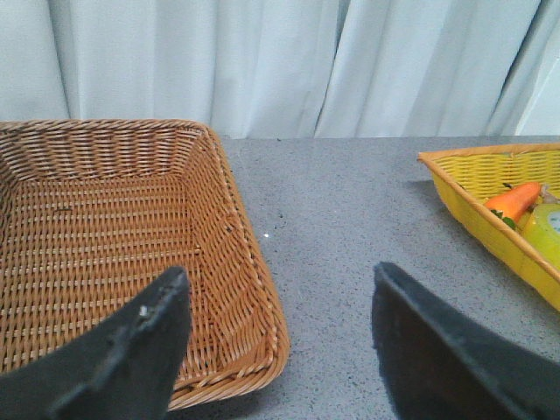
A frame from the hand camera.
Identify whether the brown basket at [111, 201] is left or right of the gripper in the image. Left
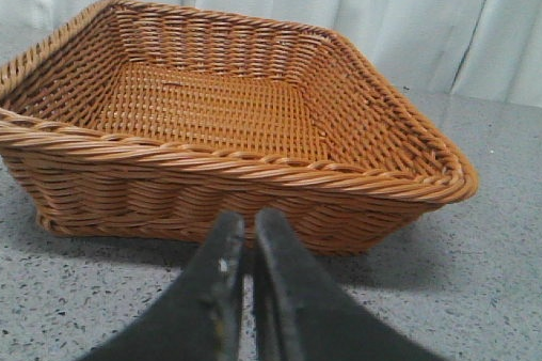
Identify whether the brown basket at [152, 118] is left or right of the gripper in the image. Left
